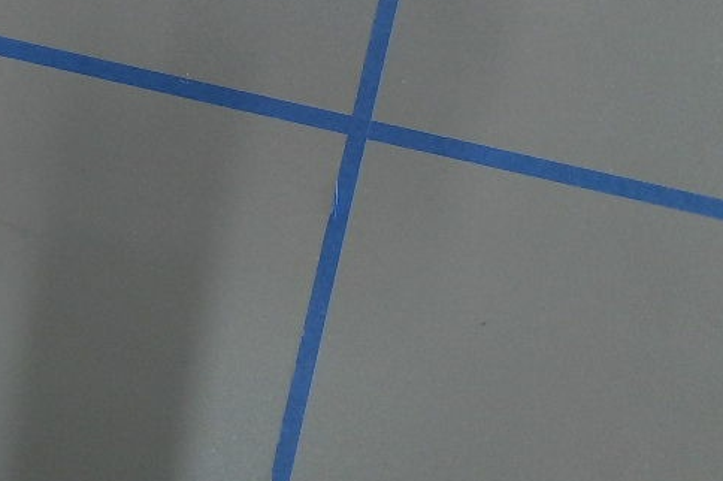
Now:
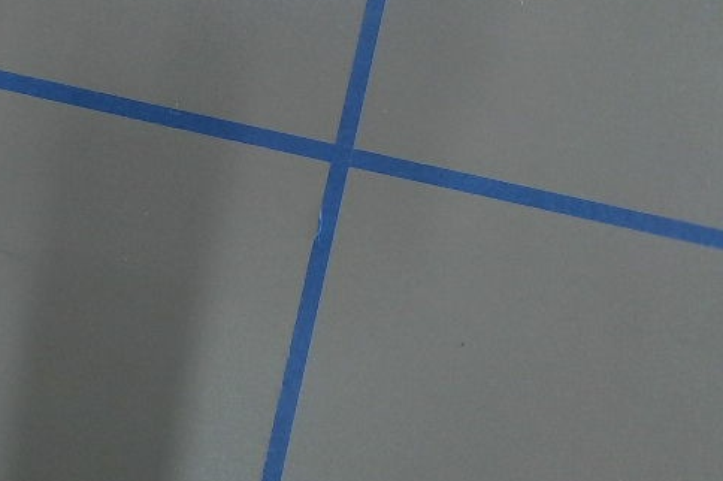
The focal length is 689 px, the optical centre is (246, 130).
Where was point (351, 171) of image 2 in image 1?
[369, 143]
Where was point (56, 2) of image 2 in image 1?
out of view
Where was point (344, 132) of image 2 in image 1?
[361, 103]
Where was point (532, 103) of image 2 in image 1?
[558, 74]
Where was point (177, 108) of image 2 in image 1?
[187, 77]
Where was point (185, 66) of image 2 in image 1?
[197, 34]
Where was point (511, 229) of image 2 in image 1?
[535, 205]
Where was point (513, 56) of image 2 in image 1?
[539, 24]
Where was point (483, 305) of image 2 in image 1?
[504, 283]
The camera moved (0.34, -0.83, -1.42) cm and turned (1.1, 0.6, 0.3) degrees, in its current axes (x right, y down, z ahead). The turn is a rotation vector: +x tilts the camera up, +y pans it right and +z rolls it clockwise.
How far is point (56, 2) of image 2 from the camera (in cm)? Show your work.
Match in image 1: out of view, so can't triangulate
Depth ≈ 38.4 cm
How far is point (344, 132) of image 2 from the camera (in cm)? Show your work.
Match in image 1: (361, 103)
Lens distortion: small
Corrected for the turn = (361, 103) rotated by (-1.1, -0.6, -0.3) degrees = (353, 116)
Disparity in y = 116 − 132 = -16 px
Pixels from centre = 116 − 130 = -14 px
Depth = (focal length × move down − pixels from centre × move ahead) ÷ disparity = (689 × (-0.83) − (-14) × (-1.42)) ÷ (-16) = (-571.87 − 19.88) ÷ (-16) = -591.75 ÷ (-16) = 37.0 cm
